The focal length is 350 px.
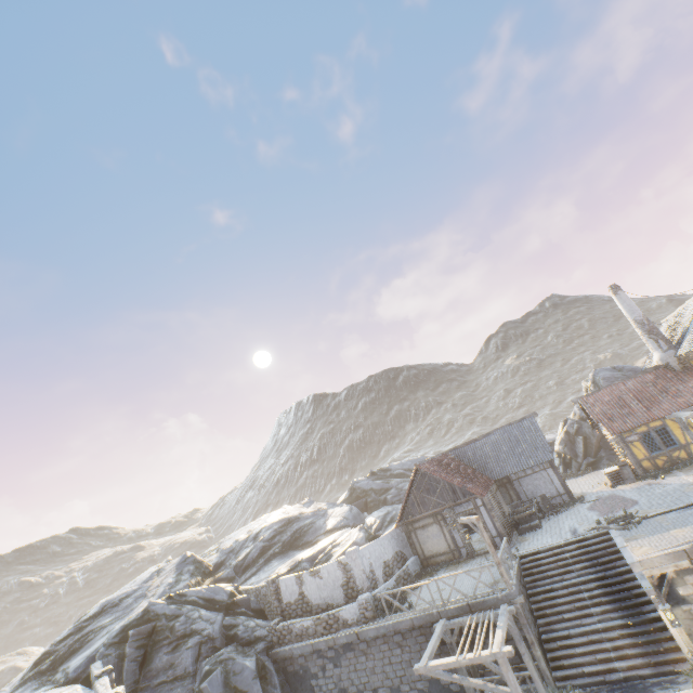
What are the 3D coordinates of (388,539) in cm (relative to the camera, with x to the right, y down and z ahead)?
(261, 1210, 2169)

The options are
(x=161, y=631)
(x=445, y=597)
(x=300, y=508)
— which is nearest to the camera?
(x=445, y=597)

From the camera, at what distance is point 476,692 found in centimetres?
1416

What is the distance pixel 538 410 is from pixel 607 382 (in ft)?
156

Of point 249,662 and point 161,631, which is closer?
point 249,662

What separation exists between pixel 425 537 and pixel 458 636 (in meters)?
7.13

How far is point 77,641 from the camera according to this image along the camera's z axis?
77.4 ft

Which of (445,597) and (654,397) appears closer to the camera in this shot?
(445,597)

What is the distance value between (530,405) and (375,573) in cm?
7139

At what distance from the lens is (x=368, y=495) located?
1606 inches

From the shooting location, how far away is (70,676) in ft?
63.7

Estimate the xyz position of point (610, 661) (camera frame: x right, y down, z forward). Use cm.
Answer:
(980, 1169, 1288)

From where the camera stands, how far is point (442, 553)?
21.5 m

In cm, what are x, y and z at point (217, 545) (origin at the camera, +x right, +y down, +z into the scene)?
(-1344, 2064, 3600)

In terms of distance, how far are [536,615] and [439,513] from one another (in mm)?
7226

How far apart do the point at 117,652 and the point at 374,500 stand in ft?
84.6

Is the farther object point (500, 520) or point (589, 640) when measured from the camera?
point (500, 520)

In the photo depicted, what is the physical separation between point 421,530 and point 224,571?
696 inches

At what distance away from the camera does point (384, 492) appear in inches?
1574

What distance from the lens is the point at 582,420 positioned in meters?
32.1

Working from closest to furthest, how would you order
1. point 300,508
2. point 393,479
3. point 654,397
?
point 654,397 < point 300,508 < point 393,479

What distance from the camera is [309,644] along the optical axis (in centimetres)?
1819

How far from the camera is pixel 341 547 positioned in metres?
25.2
